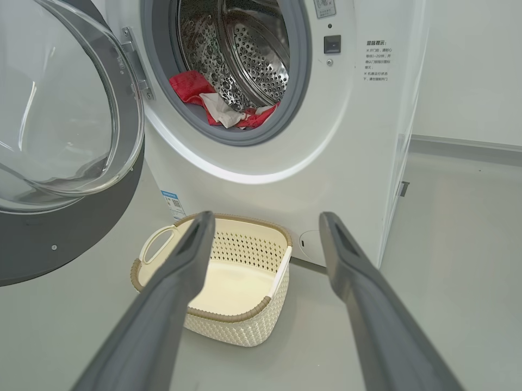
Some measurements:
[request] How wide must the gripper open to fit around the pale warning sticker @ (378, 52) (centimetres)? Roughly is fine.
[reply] 3
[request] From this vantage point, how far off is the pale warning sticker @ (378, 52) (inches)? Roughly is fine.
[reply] 12
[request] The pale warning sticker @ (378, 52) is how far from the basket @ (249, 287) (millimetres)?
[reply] 457
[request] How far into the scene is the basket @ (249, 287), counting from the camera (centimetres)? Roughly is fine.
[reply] 57
